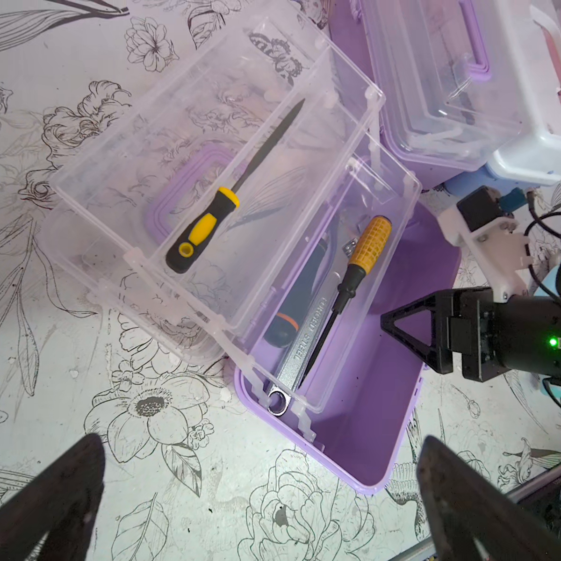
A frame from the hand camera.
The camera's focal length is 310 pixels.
Q: How far does the purple handle at [478, 67] sit to either side of the jaws, in centimetres? Format: JSON Positive means right.
A: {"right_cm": 23.9}
Q: To aim at the purple handle at [478, 67], must I shift up or down in what my camera sees? Format: JSON
A: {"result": "up"}
Q: From where the fingers are now, what move reaches the lid at [450, 115]? Give all three directions. (in centimetres) Format: JSON Positive means right and down and forward.
A: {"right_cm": 19.3, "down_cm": -8.0, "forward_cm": 29.5}
Q: How far should the end effector advance along its axis to be level with the purple handle at [478, 67], in centimetres? Format: JSON
A: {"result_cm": 34.6}
Q: Which way, and how far, should the hand shift sideways to be centered on the screwdriver at [191, 242], in centimetres? Format: JSON Positive means right.
A: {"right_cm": -4.7}
Q: From the fingertips, how far forward (along the gripper axis) is the screwdriver at [191, 242], in centimetres? Format: JSON
A: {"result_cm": 13.1}
